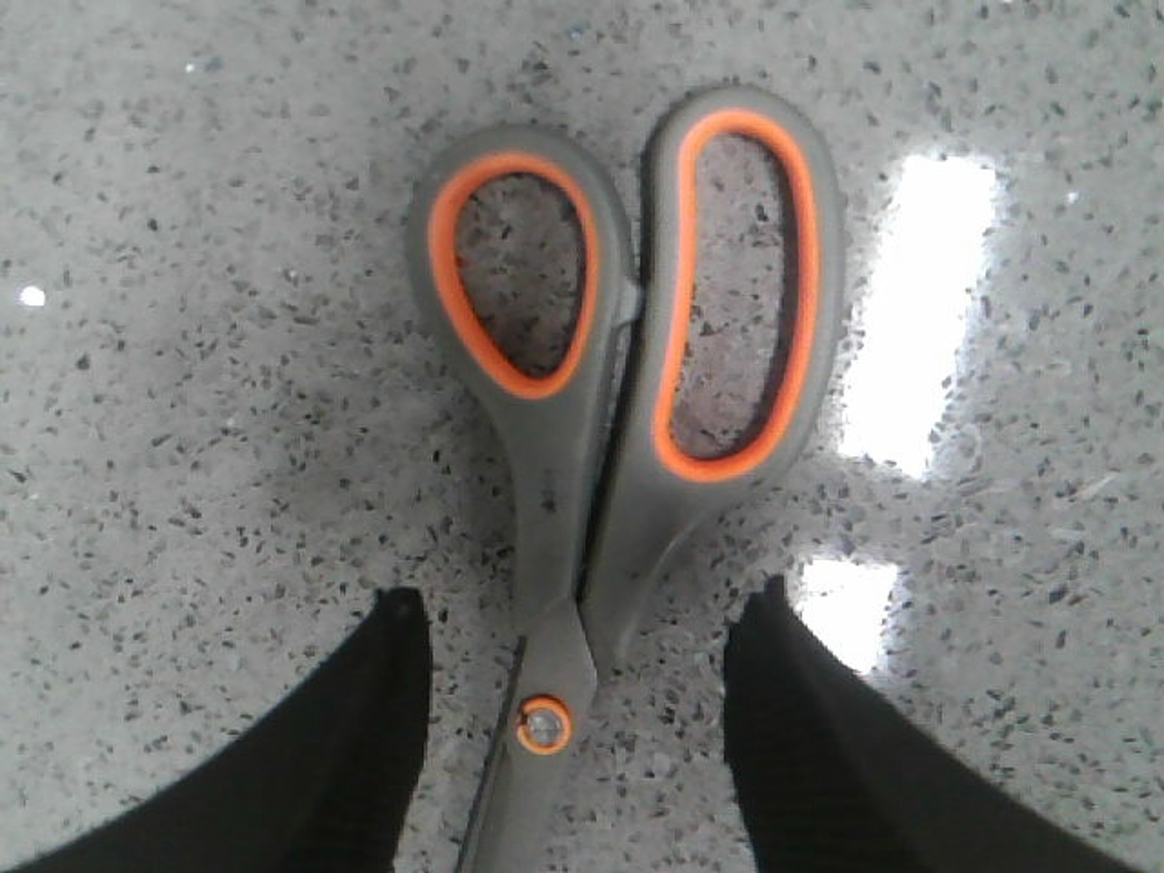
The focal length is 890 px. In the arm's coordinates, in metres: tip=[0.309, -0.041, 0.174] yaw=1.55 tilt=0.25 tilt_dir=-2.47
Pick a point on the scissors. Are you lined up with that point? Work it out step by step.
Scissors: at (604, 522)
Where the gripper would land: (616, 541)
Offset right in the picture ~ -0.002 m
Offset up in the picture ~ 0.003 m
Picture right, in the arm's axes = (cos(yaw), sin(yaw)) = (cos(1.55), sin(1.55)) = (0.021, 1.000)
Picture up, in the arm's axes = (-sin(yaw), cos(yaw)) = (-1.000, 0.021)
Move = offset right * picture right + offset up * picture up = -0.002 * (0.021, 1.000) + 0.003 * (-1.000, 0.021) = (-0.003, -0.002) m
New position = tip + move = (0.309, -0.041) + (-0.003, -0.002) = (0.306, -0.043) m
Length of the move = sqrt((-0.003)**2 + (-0.002)**2) = 0.004 m
Lined up (within 0.02 m)? 0.004 < 0.02, so yes
